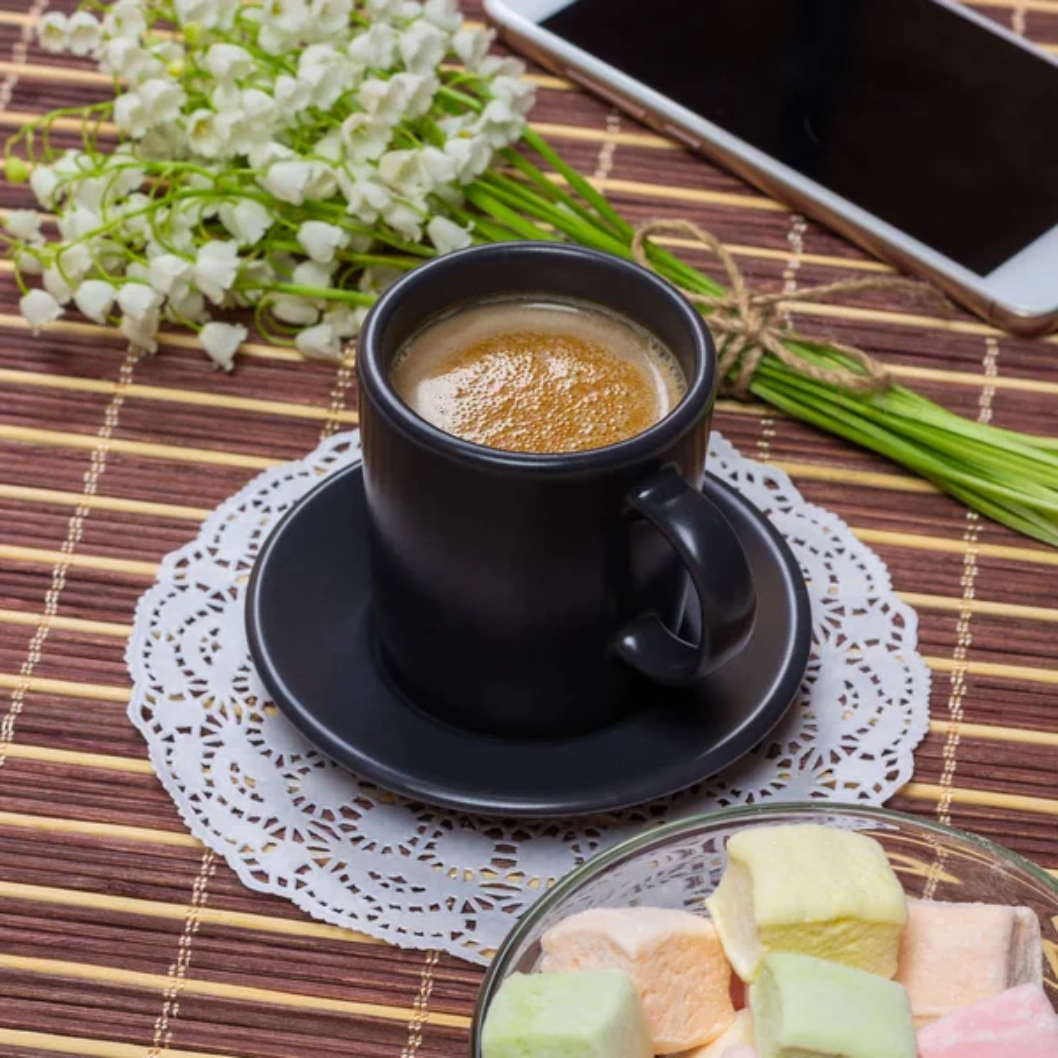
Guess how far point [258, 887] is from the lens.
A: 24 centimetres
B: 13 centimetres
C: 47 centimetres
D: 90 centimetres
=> C
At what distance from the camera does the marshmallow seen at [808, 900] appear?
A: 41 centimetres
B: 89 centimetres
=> A
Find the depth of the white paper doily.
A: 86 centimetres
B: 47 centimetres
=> B
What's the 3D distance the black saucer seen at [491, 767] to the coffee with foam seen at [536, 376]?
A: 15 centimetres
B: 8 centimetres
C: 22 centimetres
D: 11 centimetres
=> B
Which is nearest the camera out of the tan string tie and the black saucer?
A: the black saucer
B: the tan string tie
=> A
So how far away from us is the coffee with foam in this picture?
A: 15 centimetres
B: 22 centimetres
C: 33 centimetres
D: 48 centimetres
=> D
